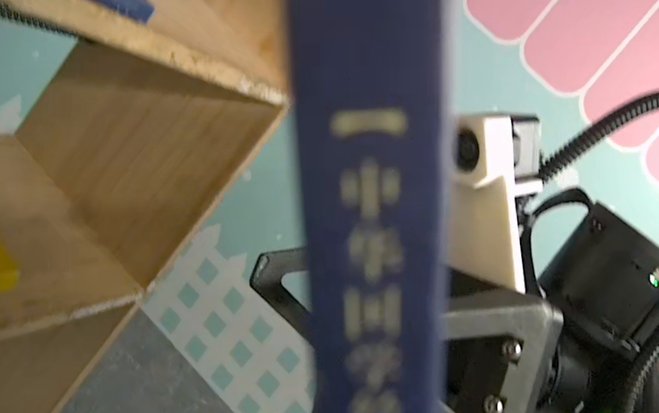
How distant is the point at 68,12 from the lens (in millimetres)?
229

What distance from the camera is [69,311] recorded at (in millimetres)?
422

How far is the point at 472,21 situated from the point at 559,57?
0.128 meters

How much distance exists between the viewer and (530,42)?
685mm

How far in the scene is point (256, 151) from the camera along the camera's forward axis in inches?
18.09

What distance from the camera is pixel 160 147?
48.6 centimetres

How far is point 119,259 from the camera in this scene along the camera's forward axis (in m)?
0.503

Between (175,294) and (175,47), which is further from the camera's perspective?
(175,294)

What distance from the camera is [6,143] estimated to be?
520 millimetres

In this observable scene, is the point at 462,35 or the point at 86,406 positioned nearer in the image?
the point at 86,406

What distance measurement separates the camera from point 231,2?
460mm

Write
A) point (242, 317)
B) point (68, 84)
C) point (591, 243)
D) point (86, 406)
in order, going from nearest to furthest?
1. point (591, 243)
2. point (68, 84)
3. point (86, 406)
4. point (242, 317)

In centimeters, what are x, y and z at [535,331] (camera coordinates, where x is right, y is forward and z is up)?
(7.9, 19.5, -4.4)

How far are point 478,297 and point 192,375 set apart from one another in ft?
2.227

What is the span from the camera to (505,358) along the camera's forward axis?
7.87 inches

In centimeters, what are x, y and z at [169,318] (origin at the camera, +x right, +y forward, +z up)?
(-24.8, 88.7, -16.4)

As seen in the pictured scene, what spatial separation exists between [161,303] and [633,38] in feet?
2.592

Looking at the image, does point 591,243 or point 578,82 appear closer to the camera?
point 591,243

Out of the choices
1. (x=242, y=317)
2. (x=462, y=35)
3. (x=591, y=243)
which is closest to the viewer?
(x=591, y=243)

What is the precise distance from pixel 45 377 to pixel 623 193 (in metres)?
0.687

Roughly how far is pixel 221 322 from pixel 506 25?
0.595 m

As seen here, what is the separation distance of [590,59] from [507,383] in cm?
59.9

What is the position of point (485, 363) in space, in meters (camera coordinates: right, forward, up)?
(0.062, 0.203, -0.056)
